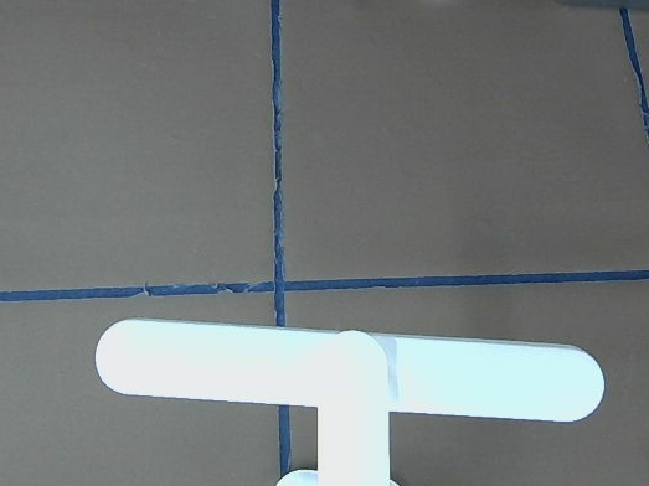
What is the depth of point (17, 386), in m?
0.785
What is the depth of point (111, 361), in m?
0.461
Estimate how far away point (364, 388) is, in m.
0.460
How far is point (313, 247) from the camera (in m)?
0.851
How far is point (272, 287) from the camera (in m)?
0.835
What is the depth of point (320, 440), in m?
0.435
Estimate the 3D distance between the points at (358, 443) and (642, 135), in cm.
60.9
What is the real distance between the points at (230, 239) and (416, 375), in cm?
41.8
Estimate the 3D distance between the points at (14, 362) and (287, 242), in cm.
27.8
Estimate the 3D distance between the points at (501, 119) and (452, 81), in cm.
6.9
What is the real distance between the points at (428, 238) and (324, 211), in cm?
10.9
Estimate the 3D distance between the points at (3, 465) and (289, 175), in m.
0.378
